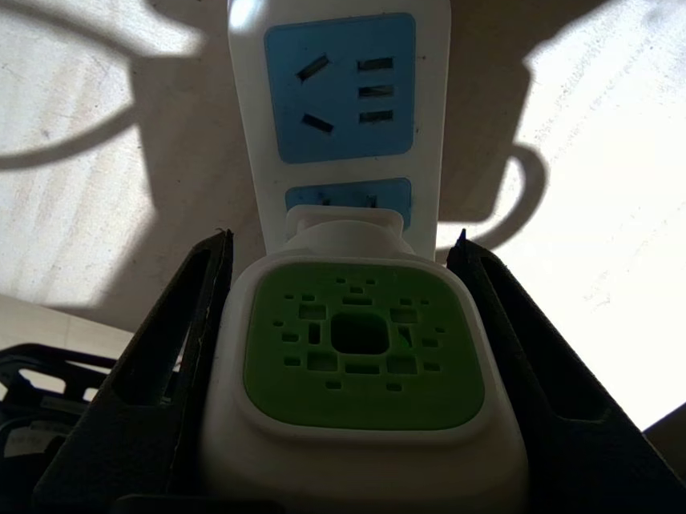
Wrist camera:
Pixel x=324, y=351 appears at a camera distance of 8.2 centimeters.
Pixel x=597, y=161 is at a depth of 17.5 centimeters.
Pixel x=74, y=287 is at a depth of 19.6 centimeters.
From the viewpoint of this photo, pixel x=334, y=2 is 11.4 centimeters away.
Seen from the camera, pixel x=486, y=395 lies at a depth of 8.0 centimeters.
